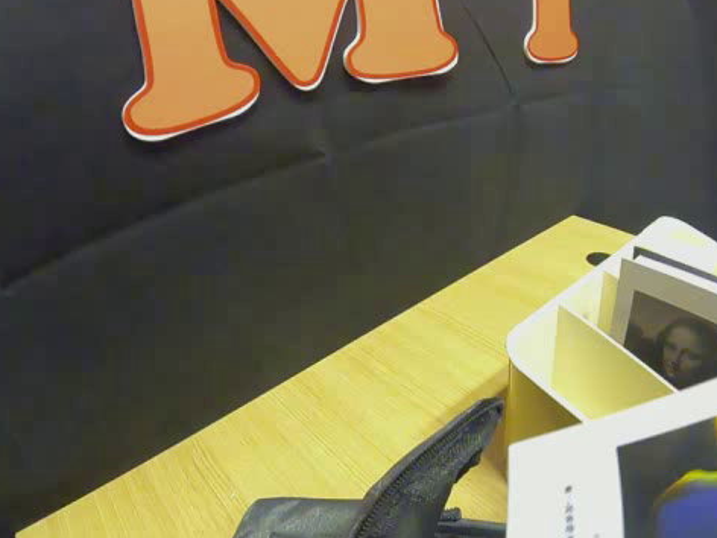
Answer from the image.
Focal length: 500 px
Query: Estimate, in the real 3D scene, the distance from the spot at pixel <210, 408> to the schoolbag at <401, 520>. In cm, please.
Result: That's roughly 48.1 cm.
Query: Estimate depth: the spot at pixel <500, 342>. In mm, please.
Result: Approximately 645 mm.
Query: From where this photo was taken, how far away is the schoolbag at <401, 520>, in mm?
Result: The depth is 142 mm.
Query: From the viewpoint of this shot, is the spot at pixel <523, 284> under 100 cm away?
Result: yes
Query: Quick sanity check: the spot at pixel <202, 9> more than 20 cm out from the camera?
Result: yes
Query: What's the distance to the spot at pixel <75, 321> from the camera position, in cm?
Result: Its depth is about 40.1 cm.
